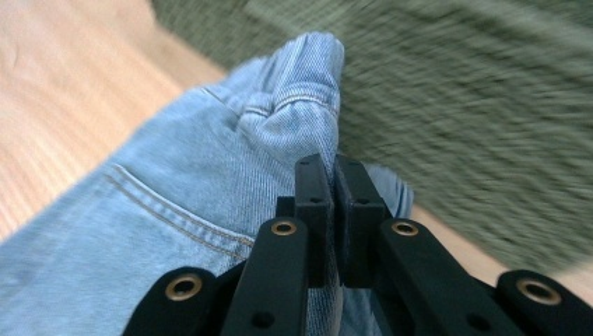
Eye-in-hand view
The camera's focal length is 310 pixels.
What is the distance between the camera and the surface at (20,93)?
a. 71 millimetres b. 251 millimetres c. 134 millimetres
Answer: b
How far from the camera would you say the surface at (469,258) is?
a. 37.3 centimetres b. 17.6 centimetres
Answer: b
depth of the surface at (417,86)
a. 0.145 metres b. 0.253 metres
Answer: a
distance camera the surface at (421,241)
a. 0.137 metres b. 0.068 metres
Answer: b
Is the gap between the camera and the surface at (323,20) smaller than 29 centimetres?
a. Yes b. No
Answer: a
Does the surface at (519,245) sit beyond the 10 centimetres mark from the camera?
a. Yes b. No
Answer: a
